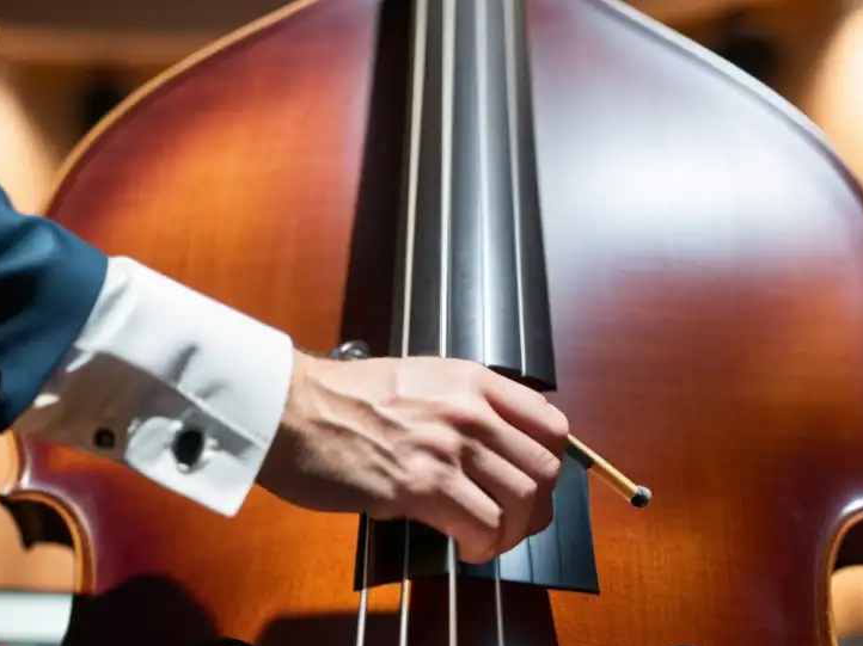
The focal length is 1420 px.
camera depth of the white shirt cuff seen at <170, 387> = 59.4 cm
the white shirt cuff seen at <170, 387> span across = 9.2 cm
